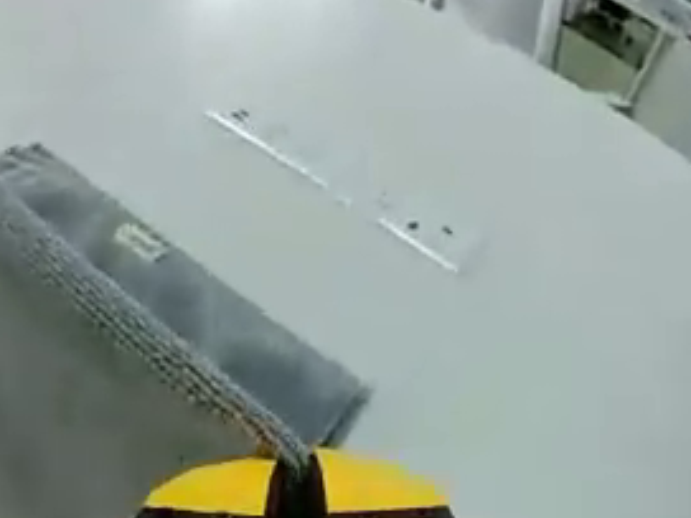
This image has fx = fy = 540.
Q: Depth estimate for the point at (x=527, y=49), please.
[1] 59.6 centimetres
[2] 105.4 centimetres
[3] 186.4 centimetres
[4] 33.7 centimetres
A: 2
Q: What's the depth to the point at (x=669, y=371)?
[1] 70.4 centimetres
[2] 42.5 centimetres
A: 2
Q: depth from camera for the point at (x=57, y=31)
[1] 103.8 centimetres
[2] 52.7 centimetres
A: 2
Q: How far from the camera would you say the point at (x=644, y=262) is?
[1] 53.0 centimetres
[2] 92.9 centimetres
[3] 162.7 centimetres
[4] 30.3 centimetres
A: 1
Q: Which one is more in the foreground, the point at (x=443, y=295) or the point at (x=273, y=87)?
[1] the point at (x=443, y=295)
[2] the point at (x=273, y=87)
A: 1
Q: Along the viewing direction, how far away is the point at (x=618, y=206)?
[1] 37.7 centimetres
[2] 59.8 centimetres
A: 2
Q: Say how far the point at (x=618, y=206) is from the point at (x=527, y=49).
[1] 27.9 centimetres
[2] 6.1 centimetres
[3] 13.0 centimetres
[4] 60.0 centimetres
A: 4
